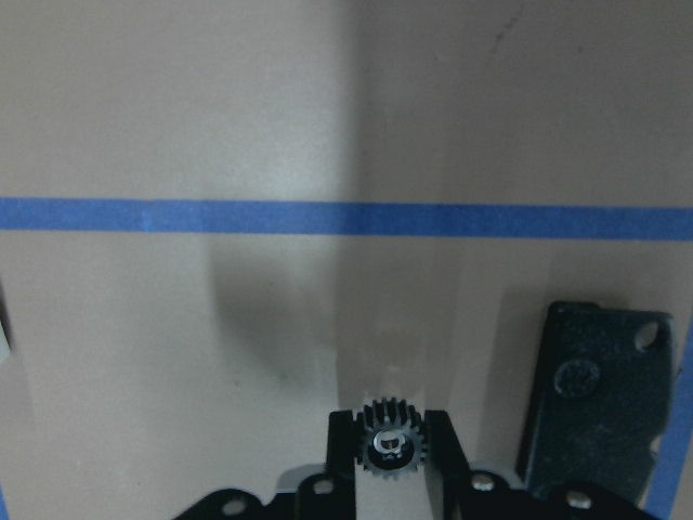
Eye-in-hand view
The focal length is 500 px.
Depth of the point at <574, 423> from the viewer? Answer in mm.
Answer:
156
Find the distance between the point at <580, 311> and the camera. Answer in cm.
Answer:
14.7
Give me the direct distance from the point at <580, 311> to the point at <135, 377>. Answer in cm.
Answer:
14.2
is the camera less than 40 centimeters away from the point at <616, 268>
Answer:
Yes
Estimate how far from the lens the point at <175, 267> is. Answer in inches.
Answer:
6.1
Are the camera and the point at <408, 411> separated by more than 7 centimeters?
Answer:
Yes
